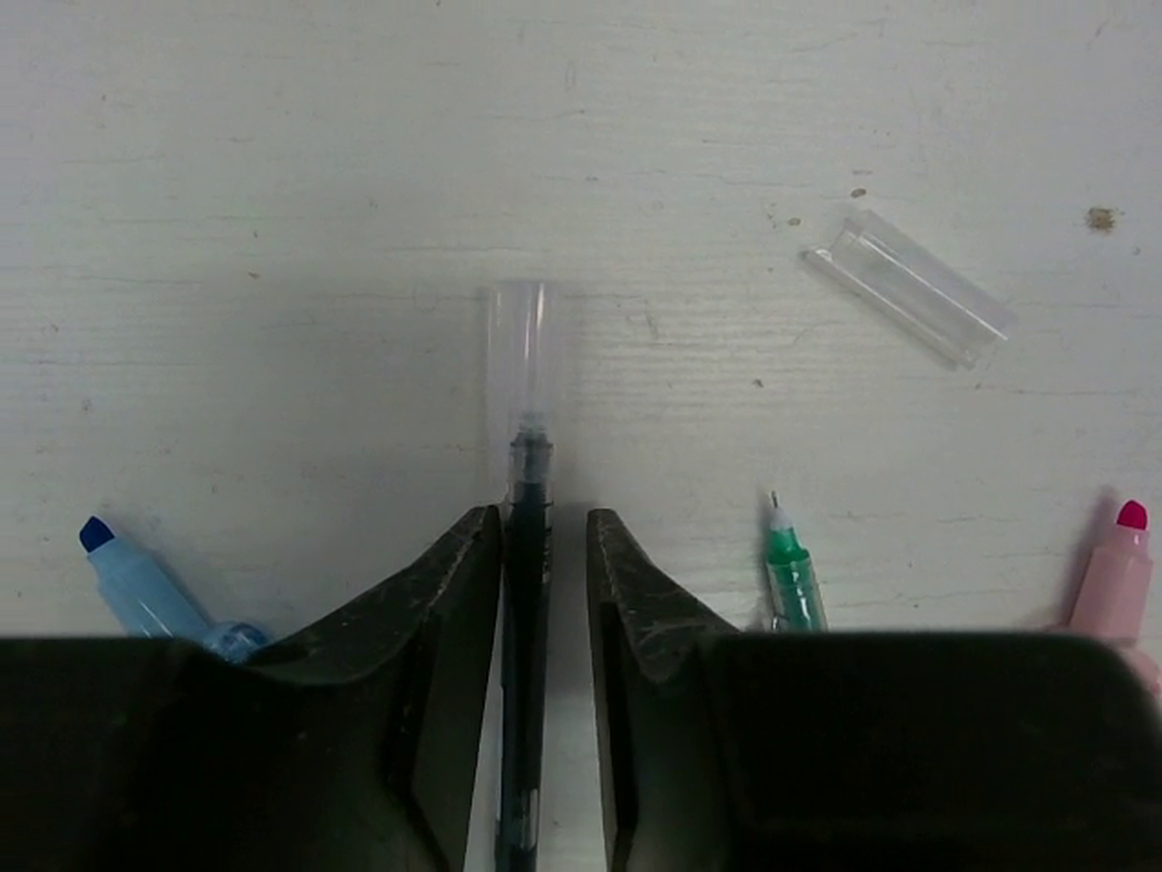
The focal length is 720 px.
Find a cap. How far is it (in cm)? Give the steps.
Position in the image: (874, 258)
Edge pixels: (839, 236), (992, 342)
Size in the image = sqrt((992 - 839)^2 + (342 - 236)^2) = 186 px
Real size ≈ 4.1 cm
Depth = focal length * real size / size in the image = 720 * 4.1 / 186 = 15.9 cm
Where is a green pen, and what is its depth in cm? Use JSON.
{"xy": [796, 600], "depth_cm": 15.2}
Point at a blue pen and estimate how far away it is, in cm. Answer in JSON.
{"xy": [151, 607], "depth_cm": 14.0}
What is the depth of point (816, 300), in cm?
15.2
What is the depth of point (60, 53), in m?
0.136
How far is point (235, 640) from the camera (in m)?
0.142
